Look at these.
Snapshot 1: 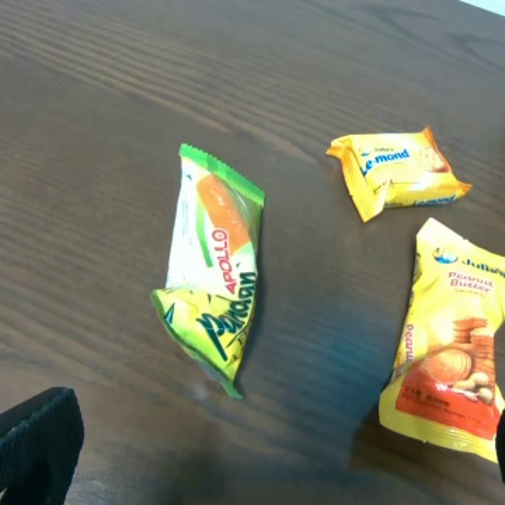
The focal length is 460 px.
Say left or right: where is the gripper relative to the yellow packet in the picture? left
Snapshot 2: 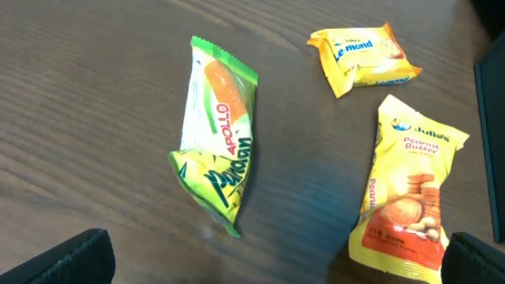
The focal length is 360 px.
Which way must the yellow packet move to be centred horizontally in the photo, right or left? left
